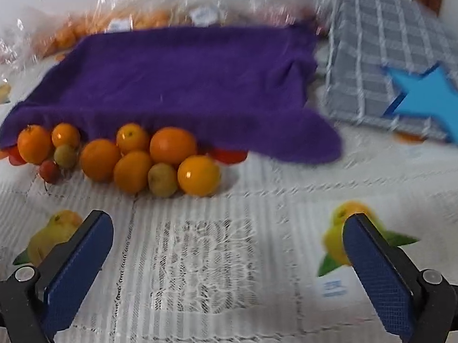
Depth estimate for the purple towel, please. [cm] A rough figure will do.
Approximately 34 cm.
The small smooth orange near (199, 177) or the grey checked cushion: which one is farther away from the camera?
The grey checked cushion.
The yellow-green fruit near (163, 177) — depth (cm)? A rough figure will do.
Approximately 23 cm.
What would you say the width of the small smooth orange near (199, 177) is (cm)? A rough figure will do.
Approximately 3 cm.
